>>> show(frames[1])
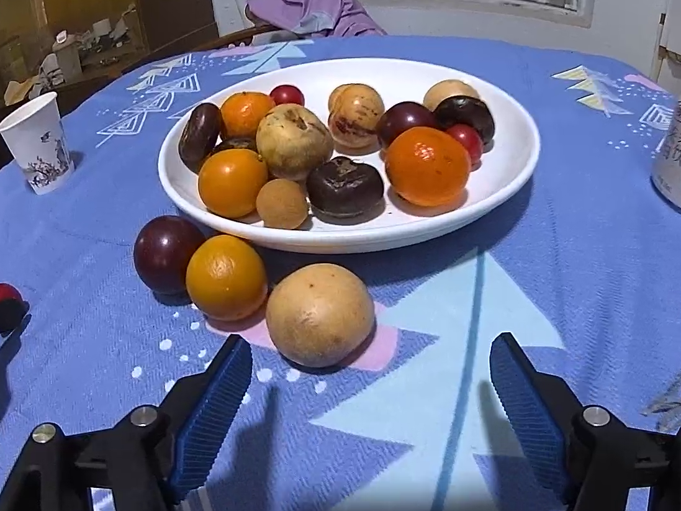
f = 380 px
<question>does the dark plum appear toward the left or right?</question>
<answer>left</answer>
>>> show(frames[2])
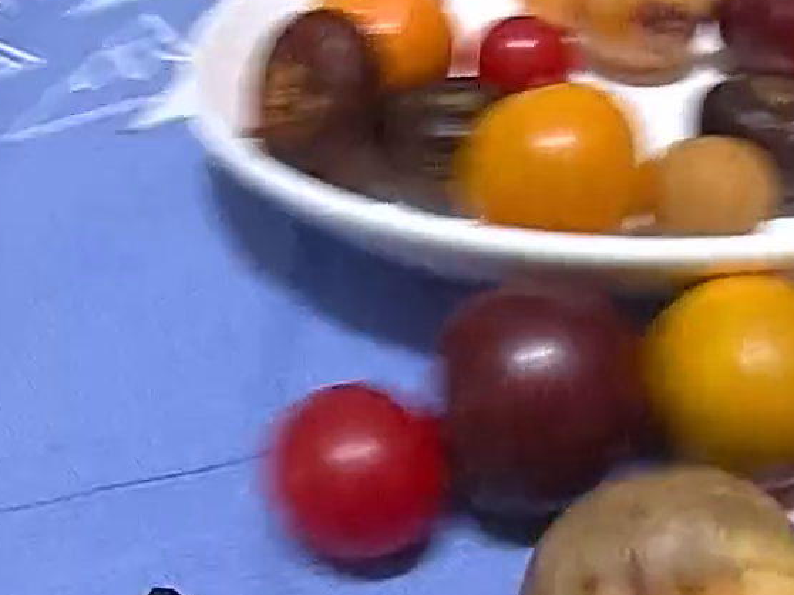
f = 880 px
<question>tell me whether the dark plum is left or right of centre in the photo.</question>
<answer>right</answer>
